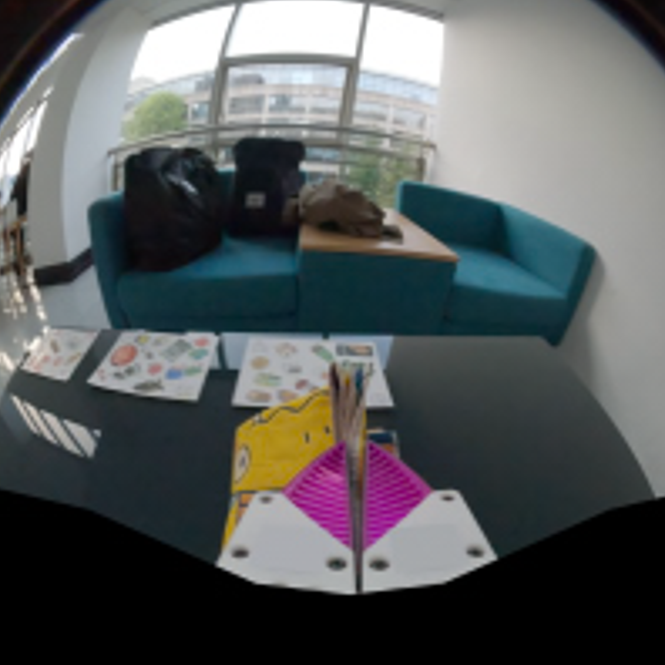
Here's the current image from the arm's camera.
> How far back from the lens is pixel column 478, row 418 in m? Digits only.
0.366
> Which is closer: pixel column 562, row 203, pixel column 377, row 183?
pixel column 562, row 203
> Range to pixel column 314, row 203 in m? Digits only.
0.812
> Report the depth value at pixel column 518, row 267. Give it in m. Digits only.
1.154
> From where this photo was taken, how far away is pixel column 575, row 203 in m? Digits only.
0.842
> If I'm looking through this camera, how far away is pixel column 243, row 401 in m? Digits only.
0.366
